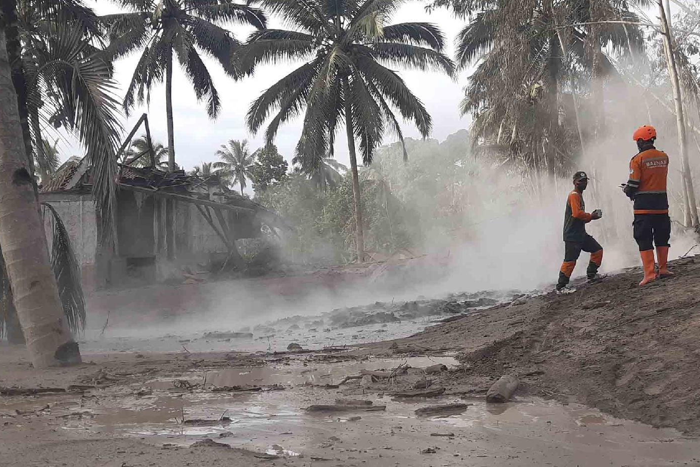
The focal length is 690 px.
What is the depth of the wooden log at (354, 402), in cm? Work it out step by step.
Opposite edges: (335, 402), (373, 403)
Physical size ≈ 24.6 cm
Size in the image = sqrt((373 - 335)^2 + (403 - 402)^2) = 38 px
Distance = focal length * physical size / size in the image = 690 * 24.6 / 38 = 446.7 cm
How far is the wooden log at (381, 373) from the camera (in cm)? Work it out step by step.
Opposite edges: (359, 374), (409, 368)
Physical size ≈ 40.1 cm
Size in the image = sqrt((409 - 359)^2 + (374 - 368)^2) = 50 px
Distance = focal length * physical size / size in the image = 690 * 40.1 / 50 = 553.4 cm
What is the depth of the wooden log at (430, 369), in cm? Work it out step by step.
Opposite edges: (417, 373), (447, 366)
Physical size ≈ 25.3 cm
Size in the image = sqrt((447 - 417)^2 + (373 - 366)^2) = 31 px
Distance = focal length * physical size / size in the image = 690 * 25.3 / 31 = 563.1 cm
